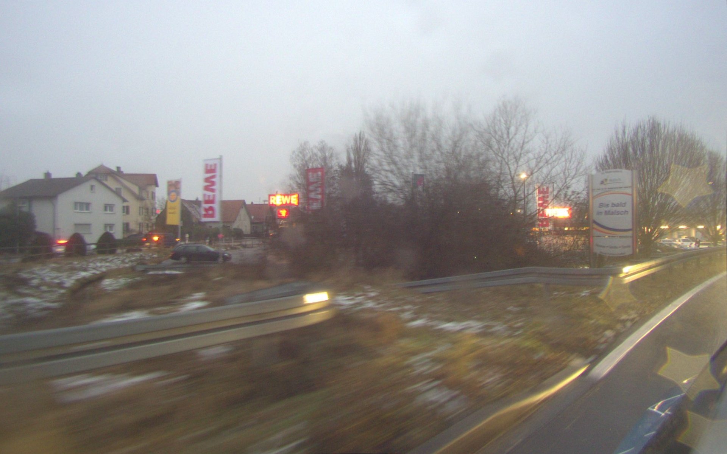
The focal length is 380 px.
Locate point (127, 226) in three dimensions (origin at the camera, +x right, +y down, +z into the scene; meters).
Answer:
(-40.34, 0.66, 65.57)

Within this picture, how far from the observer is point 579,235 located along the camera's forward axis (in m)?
12.3

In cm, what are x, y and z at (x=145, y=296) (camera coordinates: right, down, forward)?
(-536, 178, 945)

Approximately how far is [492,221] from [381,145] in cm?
538

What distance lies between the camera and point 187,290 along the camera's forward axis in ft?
30.6

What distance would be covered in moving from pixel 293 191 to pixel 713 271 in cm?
1425

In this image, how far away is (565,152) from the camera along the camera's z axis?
18.2 meters

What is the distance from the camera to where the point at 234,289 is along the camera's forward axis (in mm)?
9481

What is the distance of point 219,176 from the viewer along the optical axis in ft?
80.9

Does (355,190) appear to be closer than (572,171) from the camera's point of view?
Yes

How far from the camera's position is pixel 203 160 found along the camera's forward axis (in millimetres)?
25153

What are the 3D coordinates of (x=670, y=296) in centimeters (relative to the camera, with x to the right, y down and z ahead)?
(669, 152, 806)

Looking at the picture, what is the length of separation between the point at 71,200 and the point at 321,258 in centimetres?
5020

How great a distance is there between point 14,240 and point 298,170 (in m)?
41.4

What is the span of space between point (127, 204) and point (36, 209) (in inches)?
695

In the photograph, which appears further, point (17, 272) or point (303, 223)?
point (17, 272)

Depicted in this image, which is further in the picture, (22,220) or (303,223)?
(22,220)

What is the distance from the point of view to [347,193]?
47.0ft

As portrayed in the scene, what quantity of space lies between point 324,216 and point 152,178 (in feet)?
231

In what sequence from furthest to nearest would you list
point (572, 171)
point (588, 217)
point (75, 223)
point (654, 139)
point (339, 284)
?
point (75, 223), point (654, 139), point (572, 171), point (588, 217), point (339, 284)

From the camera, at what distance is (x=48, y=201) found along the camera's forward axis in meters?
47.9

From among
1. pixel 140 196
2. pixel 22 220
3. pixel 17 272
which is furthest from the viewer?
pixel 140 196

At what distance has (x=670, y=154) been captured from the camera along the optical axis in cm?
1870
